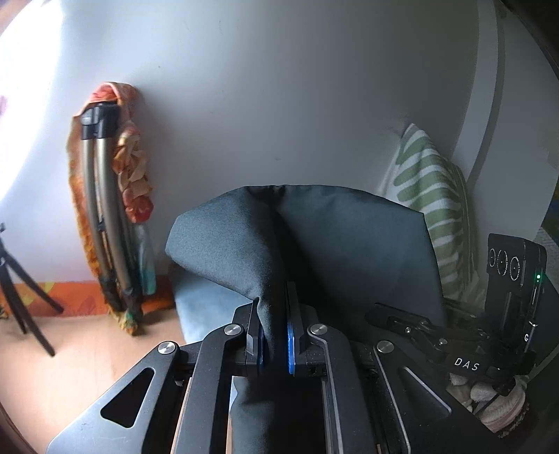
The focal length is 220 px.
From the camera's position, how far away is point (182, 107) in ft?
0.720

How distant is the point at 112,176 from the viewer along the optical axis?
169mm

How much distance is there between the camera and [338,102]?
1.117 ft

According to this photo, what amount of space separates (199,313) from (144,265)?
0.341ft

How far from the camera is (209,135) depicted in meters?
0.262

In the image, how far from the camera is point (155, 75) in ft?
0.576

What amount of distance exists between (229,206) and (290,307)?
6.9cm

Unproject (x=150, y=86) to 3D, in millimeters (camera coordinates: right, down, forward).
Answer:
(-152, -173, 180)

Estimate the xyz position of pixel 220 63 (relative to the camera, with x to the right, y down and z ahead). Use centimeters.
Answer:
(-7.3, -21.7, 21.0)

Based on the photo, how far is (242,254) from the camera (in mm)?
103

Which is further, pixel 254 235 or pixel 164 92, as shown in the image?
pixel 164 92

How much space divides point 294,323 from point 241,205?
0.078m

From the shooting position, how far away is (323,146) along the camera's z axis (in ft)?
1.244

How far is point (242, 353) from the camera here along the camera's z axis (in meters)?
0.067

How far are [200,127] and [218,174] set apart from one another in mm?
78

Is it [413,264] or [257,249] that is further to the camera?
[413,264]

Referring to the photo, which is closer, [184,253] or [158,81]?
[184,253]

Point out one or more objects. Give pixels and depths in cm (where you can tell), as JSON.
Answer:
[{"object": "green-striped pillow", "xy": [433, 209], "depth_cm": 36.6}, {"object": "dark pants", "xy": [349, 244], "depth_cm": 15.6}, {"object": "tripod", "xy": [21, 307]}, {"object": "folded blue cloth", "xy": [209, 307], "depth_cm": 28.6}]
